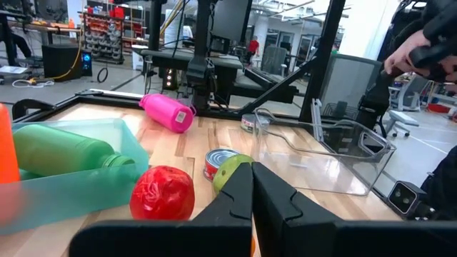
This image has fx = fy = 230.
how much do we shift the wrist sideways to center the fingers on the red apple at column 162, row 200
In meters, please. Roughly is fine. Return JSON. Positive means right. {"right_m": -0.09}
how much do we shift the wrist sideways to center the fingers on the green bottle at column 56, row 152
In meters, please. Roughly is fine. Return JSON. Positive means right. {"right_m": -0.25}
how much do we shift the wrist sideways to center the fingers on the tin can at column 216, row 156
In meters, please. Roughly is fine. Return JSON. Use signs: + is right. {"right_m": -0.04}
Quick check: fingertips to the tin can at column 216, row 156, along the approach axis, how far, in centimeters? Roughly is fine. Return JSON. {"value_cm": 30}
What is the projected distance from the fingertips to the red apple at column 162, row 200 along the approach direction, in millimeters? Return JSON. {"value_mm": 123}
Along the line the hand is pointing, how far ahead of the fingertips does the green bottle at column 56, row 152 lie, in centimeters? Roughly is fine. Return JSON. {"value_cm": 19}
